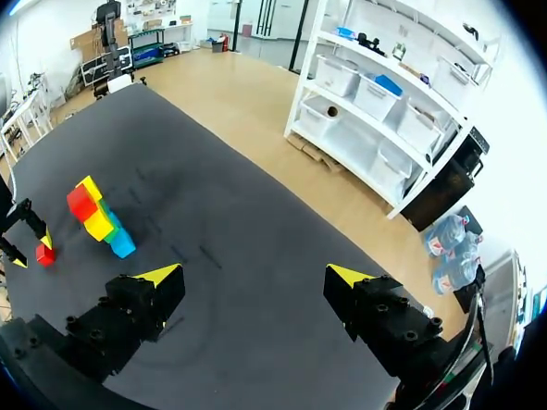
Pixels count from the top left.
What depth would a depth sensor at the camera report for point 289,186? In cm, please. 130
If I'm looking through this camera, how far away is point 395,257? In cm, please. 111
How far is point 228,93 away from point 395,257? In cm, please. 220
